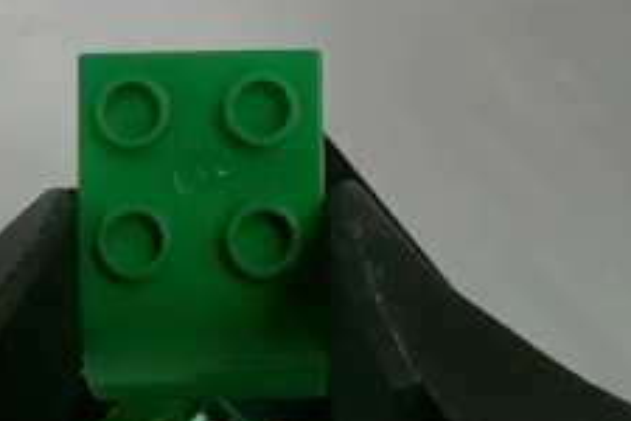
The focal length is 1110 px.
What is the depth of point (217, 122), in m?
0.14
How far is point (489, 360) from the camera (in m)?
0.09
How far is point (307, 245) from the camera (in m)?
0.14
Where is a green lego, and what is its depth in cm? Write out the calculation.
Location: (200, 144)
Edge pixels: (201, 54), (201, 397)
Size in pixels = 397 − 54 = 343 px
Actual size ≈ 4.4 cm
Distance = focal length × actual size / size in pixels = 1110 × 4.4 / 343 = 14.2 cm
